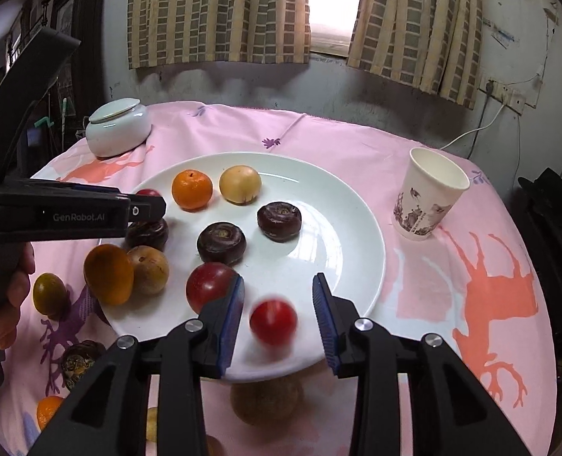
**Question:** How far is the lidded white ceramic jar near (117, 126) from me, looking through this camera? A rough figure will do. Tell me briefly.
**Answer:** 0.31 m or so.

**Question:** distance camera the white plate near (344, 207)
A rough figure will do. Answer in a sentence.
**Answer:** The camera is 0.24 m from the white plate near (344, 207).

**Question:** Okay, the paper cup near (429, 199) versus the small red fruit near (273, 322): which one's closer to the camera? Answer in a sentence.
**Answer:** It looks like the small red fruit is nearer.

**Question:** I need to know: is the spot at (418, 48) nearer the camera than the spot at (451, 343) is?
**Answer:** no

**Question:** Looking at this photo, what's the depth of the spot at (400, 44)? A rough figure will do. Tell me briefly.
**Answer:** About 0.49 m.

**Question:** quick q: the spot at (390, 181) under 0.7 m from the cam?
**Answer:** yes

